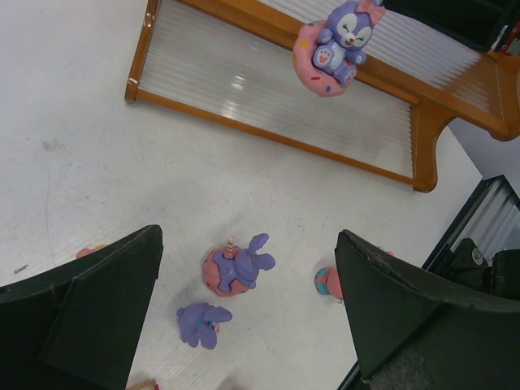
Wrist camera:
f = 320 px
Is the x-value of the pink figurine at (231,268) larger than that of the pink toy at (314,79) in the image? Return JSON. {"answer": "no"}
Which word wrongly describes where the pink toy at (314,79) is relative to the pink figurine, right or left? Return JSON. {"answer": "left"}
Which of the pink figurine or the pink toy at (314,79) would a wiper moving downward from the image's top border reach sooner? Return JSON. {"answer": "the pink toy"}
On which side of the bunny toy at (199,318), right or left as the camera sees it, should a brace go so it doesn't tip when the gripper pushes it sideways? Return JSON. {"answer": "left"}
